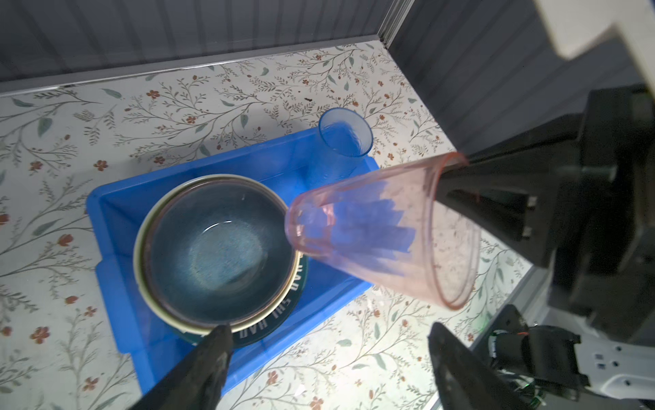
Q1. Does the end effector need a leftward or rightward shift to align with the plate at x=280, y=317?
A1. Left.

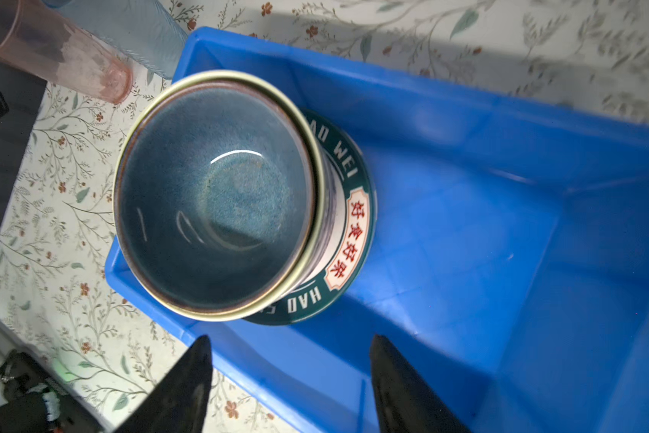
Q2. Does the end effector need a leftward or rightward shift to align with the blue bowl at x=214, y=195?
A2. Left.

